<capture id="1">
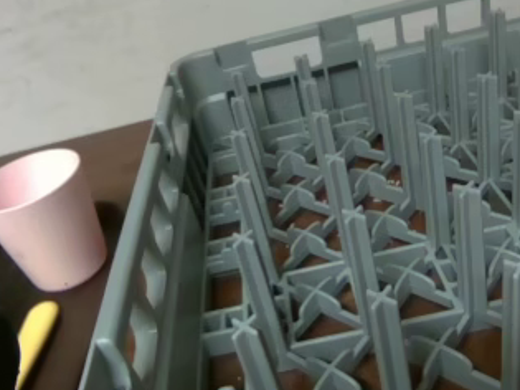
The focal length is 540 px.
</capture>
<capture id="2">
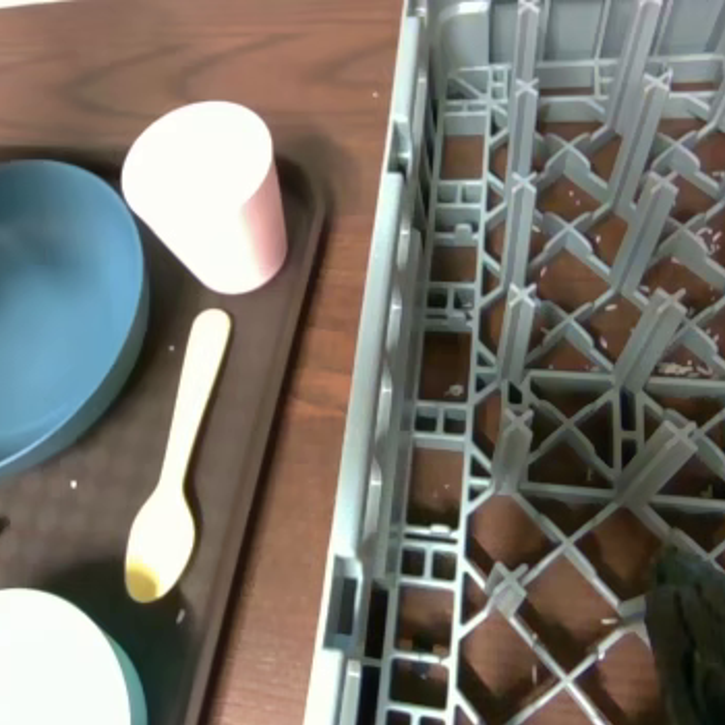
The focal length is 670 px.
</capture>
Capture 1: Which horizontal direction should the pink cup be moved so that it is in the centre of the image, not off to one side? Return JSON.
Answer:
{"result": "right"}
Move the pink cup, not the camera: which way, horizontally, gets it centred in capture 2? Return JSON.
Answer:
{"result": "right"}
